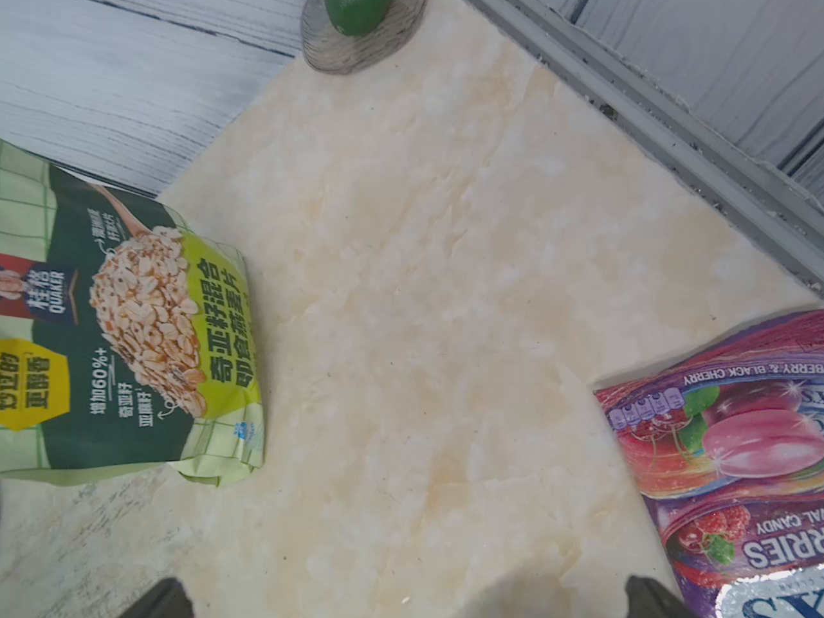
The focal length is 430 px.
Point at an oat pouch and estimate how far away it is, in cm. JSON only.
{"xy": [89, 370], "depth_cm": 26.0}
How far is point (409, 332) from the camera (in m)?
0.340
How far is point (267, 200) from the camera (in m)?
0.434
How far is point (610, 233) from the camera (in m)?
0.300
